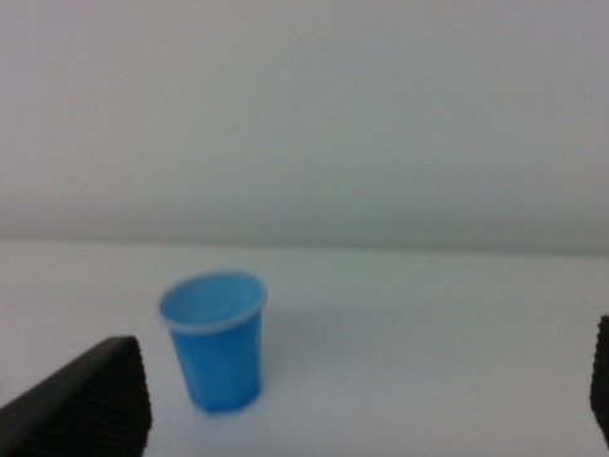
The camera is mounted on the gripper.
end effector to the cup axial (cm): 24.7
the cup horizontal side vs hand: left
